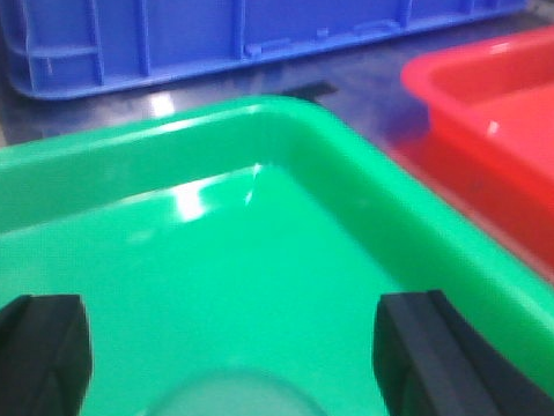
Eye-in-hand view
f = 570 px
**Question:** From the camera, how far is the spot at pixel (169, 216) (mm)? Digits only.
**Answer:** 255

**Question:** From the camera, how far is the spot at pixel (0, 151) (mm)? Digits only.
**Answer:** 236

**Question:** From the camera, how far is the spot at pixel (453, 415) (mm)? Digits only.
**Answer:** 80

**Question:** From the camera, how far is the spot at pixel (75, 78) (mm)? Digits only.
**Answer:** 324

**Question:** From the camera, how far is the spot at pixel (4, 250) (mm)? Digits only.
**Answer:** 231

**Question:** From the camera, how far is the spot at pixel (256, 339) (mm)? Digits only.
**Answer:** 207

